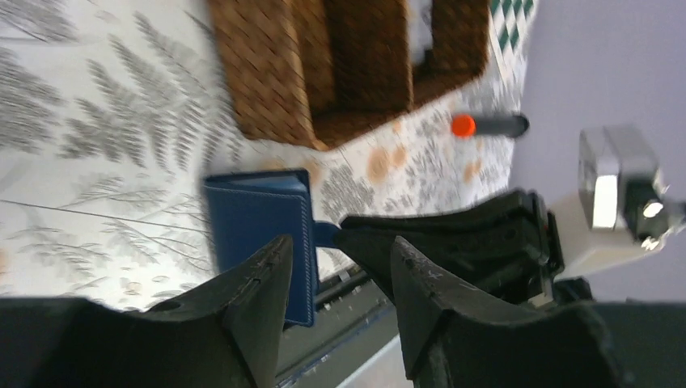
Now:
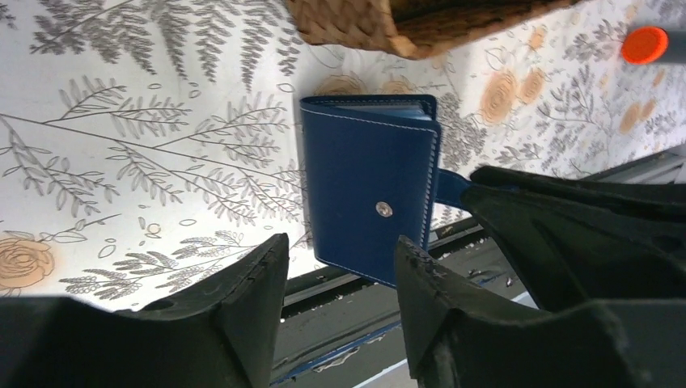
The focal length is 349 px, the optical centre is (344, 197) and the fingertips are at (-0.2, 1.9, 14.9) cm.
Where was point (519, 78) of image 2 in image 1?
[390, 151]
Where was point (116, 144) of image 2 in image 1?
[109, 220]
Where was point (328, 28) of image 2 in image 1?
[266, 131]
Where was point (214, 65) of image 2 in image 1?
[184, 157]
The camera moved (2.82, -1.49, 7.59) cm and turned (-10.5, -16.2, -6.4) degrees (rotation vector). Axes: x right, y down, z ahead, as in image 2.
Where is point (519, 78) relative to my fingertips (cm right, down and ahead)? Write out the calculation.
Match in image 1: (390, 151)
Lens distortion: small, but the parallax is too slight for a reliable depth
Depth by eye ≈ 28.0 cm
Right of the camera ≈ 14.2 cm
Down from the camera ≈ -9.7 cm
Offset = (right, down, depth) − fingertips = (14.2, -9.7, 28.0) − (-0.2, 1.9, 14.9) = (14.4, -11.6, 13.1) cm
Between the fingers? no
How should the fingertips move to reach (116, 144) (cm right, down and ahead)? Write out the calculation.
Match in image 1: (109, 220)
Lens distortion: small
Corrected for the turn = (109, 220) rotated by (10.5, 16.2, 6.4) degrees = (233, 139)
Parallax in x = 233 − 116 = 117 px
Pixels from centre = 233 − 344 = -111 px
Depth = (focal length × move right − pixels from centre × move ahead) ÷ parallax = (349 × 2.82 − (-111) × 7.59) ÷ 117 = (984.18 − (-842.49)) ÷ 117 = 1826.67 ÷ 117 = 15.6 cm
Right of the camera = (x − centre x) × depth ÷ focal length = (116 − 344) × 15.6 ÷ 349 = -10.2 cm
Down from the camera = (y − centre y) × depth ÷ focal length = (144 − 197) × 15.6 ÷ 349 = -2.4 cm
Offset = (right, down, depth) − fingertips = (-10.2, -2.4, 15.6) − (-0.2, 1.9, 14.9) = (-10.0, -4.3, 0.7) cm
Between the fingers? no
